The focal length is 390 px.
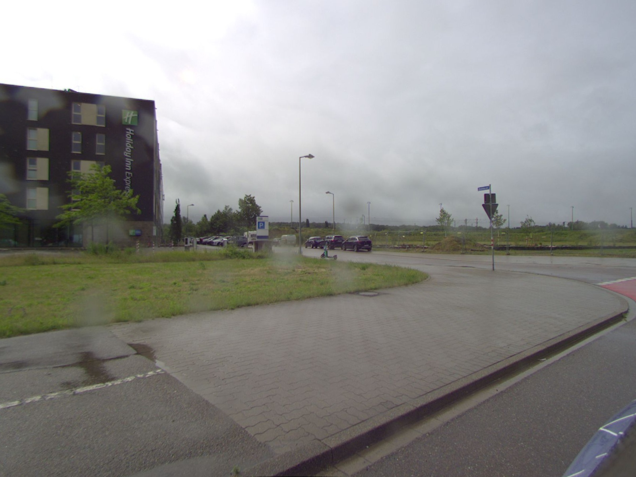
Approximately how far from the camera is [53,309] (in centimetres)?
711

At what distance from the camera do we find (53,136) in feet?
131

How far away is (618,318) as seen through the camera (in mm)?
7559

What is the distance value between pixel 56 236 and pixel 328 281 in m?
39.3

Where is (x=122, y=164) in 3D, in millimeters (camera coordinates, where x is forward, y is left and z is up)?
(42345, 21660, 7844)

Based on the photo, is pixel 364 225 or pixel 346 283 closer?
pixel 346 283

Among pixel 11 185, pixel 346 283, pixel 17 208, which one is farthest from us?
pixel 11 185

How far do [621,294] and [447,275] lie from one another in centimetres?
491

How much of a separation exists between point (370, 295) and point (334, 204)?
151ft

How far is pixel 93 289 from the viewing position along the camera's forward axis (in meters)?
9.97

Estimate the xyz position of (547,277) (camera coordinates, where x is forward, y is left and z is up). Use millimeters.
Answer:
(14838, -8295, -1365)

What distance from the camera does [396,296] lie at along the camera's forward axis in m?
8.93

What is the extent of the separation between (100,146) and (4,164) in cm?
960

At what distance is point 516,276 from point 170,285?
12.1 meters

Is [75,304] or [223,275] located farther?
[223,275]

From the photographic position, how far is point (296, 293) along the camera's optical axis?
29.1 ft

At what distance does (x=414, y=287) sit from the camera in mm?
10643

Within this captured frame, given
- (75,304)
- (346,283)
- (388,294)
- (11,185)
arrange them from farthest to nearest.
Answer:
(11,185), (346,283), (388,294), (75,304)

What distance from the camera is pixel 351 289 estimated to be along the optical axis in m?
9.78

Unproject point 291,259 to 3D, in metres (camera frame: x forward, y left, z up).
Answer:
(23.46, 1.56, -1.21)

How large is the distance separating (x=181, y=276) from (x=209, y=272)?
1.68 m

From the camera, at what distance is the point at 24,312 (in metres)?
6.64

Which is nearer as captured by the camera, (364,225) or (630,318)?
(630,318)
